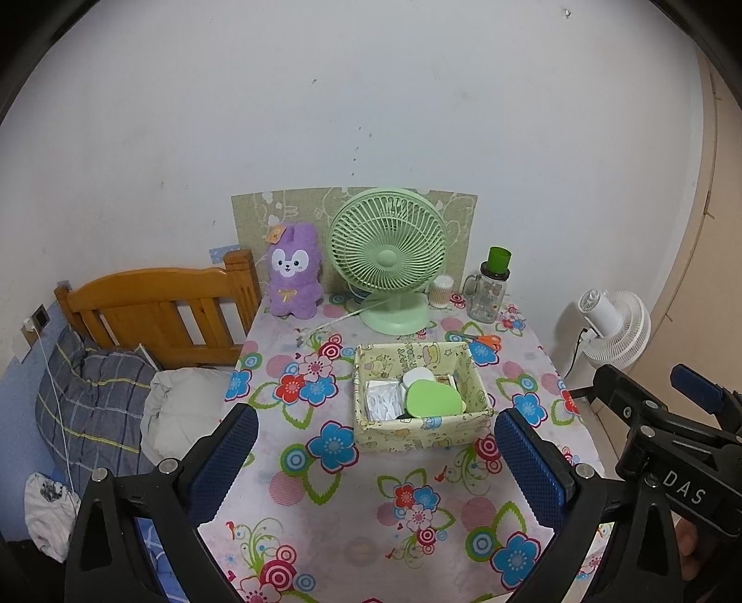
> Before I go further, how long is the purple plush at (295, 290) in cm? Format: JSON
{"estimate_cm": 22.2}
> Determine whether the green desk fan at (387, 237) or the purple plush at (295, 290) is closer to the camera. Format: JSON
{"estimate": "green desk fan"}
> Determine the distance from the green desk fan at (387, 237) to the purple plush at (295, 290). Use cm. Format: JSON
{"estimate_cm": 28.0}
